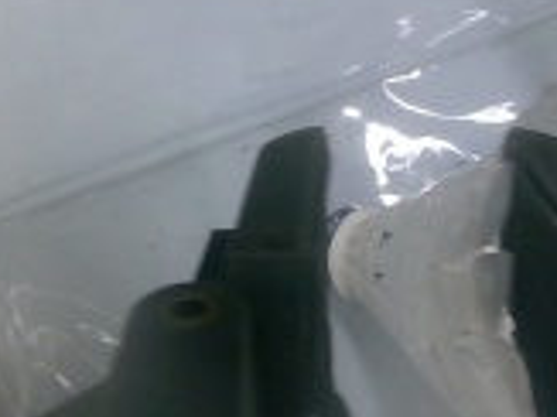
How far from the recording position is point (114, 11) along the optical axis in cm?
24.6

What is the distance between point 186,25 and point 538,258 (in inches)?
7.05

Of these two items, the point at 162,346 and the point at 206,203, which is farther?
the point at 206,203

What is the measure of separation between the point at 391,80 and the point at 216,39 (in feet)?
0.190

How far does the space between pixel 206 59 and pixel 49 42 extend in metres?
0.053

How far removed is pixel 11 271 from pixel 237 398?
0.185 m

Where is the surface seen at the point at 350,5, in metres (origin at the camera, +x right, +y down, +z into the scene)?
(0.024, -0.066, 0.236)

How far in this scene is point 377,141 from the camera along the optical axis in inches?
8.90

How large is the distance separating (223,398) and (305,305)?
0.017 meters

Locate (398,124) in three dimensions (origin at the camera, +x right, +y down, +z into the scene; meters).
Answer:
(0.037, -0.026, 0.226)

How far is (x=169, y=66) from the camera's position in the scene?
240 millimetres

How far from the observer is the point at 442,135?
8.82 inches

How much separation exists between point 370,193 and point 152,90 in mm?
77

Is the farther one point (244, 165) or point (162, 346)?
point (244, 165)

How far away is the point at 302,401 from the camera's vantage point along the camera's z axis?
78mm

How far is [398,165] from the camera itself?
224mm

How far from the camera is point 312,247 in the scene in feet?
0.256

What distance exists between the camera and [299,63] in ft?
0.769

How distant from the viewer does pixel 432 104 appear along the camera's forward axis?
22.6cm

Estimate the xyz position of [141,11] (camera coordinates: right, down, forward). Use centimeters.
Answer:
(-4.4, -6.5, 24.5)
